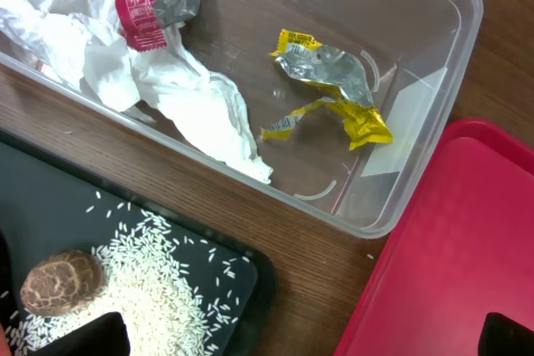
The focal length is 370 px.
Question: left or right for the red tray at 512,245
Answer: right

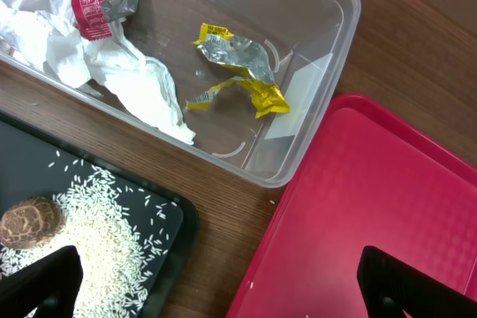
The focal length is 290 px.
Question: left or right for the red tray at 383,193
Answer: right

